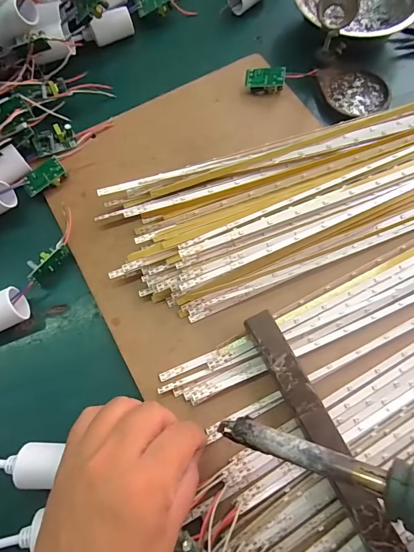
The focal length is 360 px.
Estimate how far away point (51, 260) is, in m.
0.29
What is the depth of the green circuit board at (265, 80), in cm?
36.0
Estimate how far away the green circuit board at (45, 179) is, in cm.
32.6
